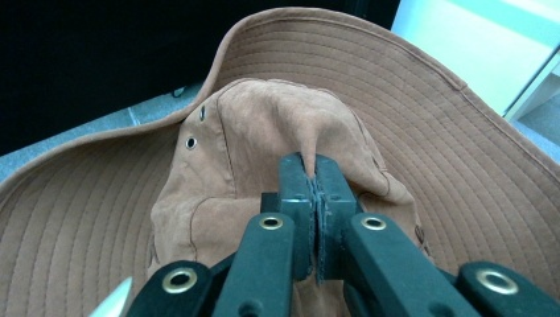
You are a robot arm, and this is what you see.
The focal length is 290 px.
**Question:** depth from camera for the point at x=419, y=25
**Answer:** The camera is 137 centimeters from the point at x=419, y=25.

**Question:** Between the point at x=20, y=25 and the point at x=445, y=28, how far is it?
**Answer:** I get 160 centimeters.

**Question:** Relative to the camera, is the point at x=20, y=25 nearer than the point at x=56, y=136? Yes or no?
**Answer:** Yes

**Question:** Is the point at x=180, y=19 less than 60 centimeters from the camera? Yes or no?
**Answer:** No

